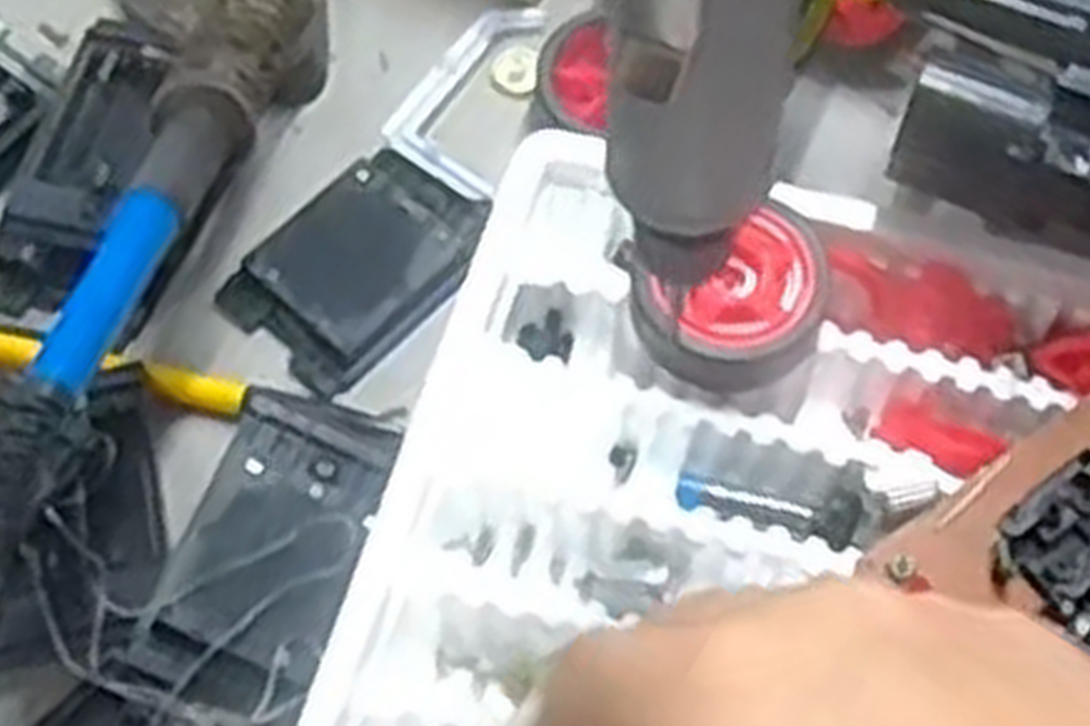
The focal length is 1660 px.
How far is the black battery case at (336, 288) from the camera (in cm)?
52.0
